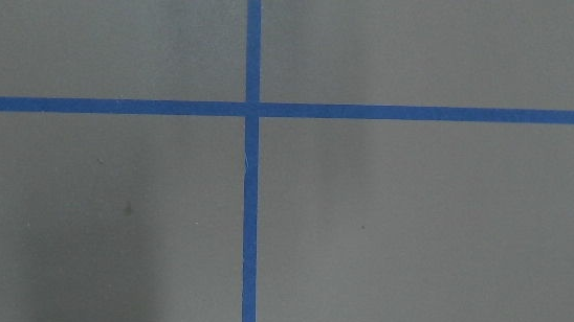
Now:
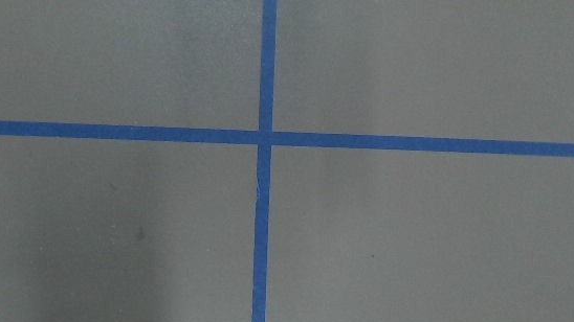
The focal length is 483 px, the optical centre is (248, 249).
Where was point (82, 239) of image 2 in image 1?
[69, 215]
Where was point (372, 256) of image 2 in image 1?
[363, 228]
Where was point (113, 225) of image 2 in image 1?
[101, 200]
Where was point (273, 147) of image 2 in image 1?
[261, 119]
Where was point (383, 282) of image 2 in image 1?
[375, 254]
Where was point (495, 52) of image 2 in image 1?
[485, 19]
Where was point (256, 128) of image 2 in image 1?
[243, 99]
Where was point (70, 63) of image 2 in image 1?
[54, 36]
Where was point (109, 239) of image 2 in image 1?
[97, 215]
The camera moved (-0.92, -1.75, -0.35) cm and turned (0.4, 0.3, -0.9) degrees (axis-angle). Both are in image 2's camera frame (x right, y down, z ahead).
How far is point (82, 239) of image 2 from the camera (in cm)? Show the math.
Match in image 1: (69, 215)
Lens distortion: small
Without the rotation = (69, 215) rotated by (-0.4, -0.3, 0.9) degrees = (67, 215)
Disparity in y = 215 - 239 = -24 px
Pixels from centre = 215 - 249 = -34 px
Depth = (focal length * move down - pixels from centre * move ahead) / disparity = (483 * (-1.75) - (-34) * (-0.35)) / (-24) = (-845.25 - 11.9) / (-24) = -857.15 / (-24) = 35.7 cm
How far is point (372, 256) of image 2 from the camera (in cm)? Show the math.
Match in image 1: (363, 228)
Lens distortion: small
Without the rotation = (363, 228) rotated by (-0.4, -0.3, 0.9) degrees = (361, 233)
Disparity in y = 233 - 256 = -23 px
Pixels from centre = 233 - 249 = -16 px
Depth = (focal length * move down - pixels from centre * move ahead) / disparity = (483 * (-1.75) - (-16) * (-0.35)) / (-23) = (-845.25 - 5.6) / (-23) = -850.85 / (-23) = 37.0 cm
